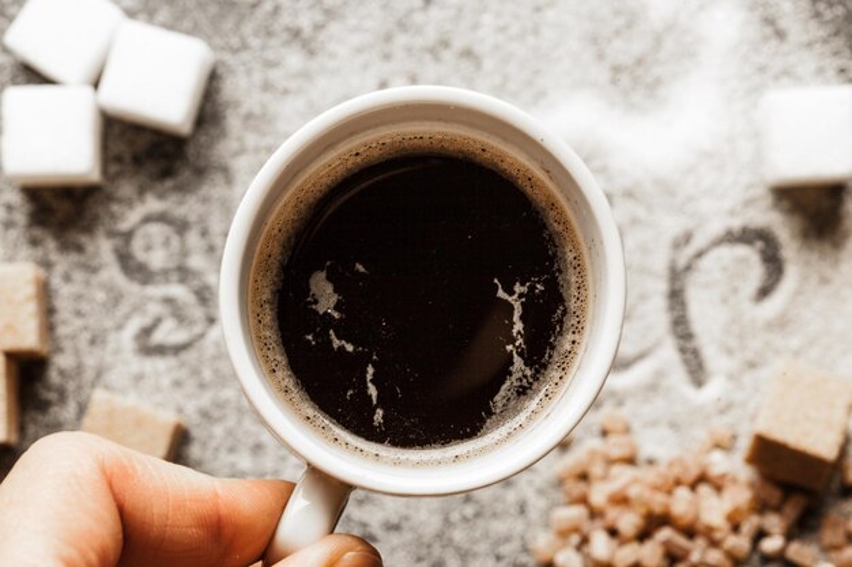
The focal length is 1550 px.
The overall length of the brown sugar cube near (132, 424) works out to 0.8 inches.
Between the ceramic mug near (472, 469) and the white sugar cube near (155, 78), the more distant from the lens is the white sugar cube.
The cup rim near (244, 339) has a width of 2.4 inches.
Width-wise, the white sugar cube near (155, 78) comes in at 0.8 inches.
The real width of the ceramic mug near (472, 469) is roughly 3.1 inches.
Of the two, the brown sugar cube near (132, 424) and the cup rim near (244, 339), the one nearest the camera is the cup rim.
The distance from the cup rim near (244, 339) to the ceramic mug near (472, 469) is 1.6 inches.
